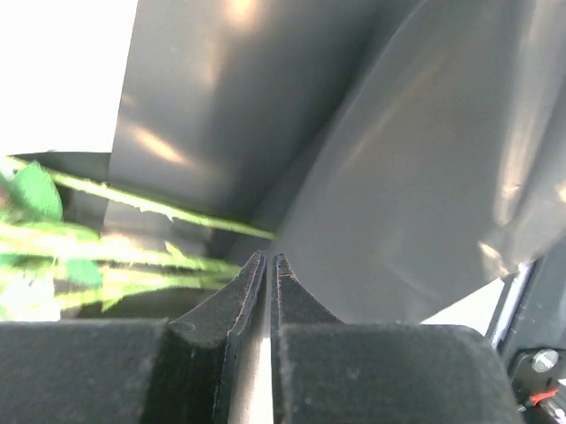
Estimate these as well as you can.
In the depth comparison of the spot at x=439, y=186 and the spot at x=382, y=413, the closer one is the spot at x=382, y=413.
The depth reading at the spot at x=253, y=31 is 21.9 cm.
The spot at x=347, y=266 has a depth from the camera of 29.3 cm.
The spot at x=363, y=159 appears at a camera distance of 26.0 cm.
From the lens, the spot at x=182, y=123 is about 22.9 cm away.
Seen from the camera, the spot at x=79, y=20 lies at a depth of 19.9 cm.
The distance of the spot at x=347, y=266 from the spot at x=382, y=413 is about 26.9 cm.
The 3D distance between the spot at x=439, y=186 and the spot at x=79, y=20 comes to 26.5 cm.
